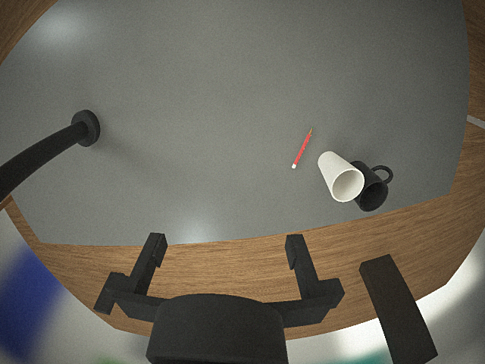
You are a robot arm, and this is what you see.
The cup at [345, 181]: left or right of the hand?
right
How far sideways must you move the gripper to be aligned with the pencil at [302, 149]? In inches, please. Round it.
right 6 in
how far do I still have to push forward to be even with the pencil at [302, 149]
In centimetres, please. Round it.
29 cm
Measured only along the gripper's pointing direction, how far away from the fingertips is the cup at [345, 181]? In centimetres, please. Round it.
23 cm
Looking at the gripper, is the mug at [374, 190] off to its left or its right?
right
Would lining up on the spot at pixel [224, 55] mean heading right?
no
